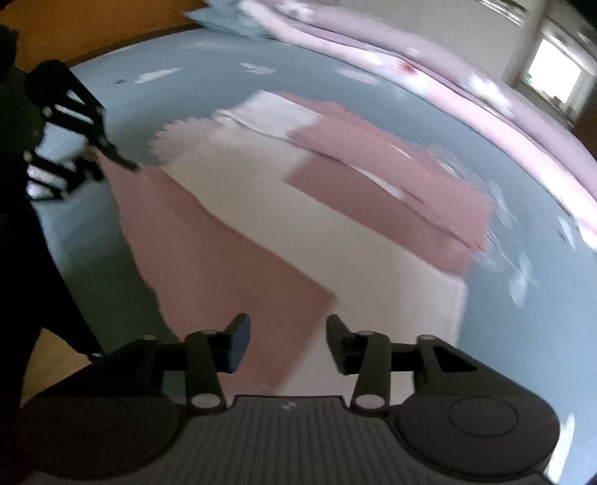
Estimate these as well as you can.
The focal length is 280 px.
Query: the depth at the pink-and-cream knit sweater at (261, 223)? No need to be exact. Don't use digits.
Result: three hundred ten millimetres
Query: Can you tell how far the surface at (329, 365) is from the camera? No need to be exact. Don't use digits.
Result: two hundred thirty-six millimetres
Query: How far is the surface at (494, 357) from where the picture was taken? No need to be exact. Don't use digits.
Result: two hundred fifty-five millimetres
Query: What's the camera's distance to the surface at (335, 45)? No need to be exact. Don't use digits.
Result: seven hundred forty-seven millimetres
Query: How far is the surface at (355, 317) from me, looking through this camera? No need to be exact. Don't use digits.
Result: two hundred sixty-four millimetres
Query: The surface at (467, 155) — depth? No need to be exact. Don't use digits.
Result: five hundred twenty-nine millimetres
